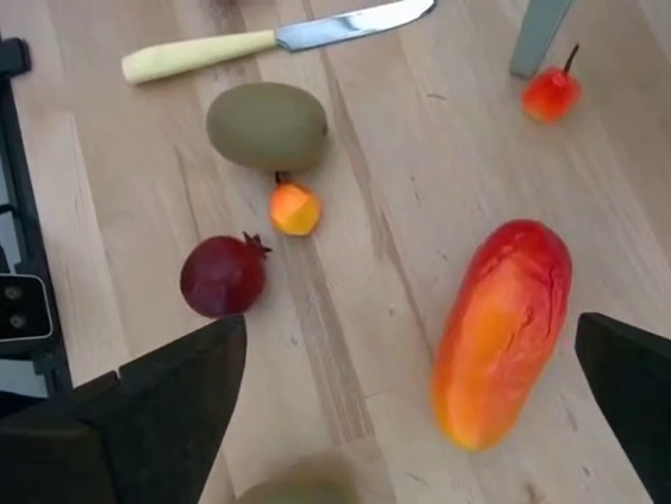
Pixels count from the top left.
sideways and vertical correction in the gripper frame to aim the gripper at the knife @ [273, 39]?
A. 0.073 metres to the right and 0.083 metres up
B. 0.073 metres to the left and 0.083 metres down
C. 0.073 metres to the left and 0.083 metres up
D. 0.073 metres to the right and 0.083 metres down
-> C. 0.073 metres to the left and 0.083 metres up
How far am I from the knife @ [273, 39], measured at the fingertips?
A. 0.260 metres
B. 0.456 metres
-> A. 0.260 metres
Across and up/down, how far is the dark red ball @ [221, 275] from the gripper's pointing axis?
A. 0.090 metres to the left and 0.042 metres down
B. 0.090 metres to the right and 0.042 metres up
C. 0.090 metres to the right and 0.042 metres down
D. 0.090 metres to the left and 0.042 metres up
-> A. 0.090 metres to the left and 0.042 metres down
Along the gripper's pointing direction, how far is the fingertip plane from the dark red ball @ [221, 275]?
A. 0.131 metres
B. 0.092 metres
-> A. 0.131 metres
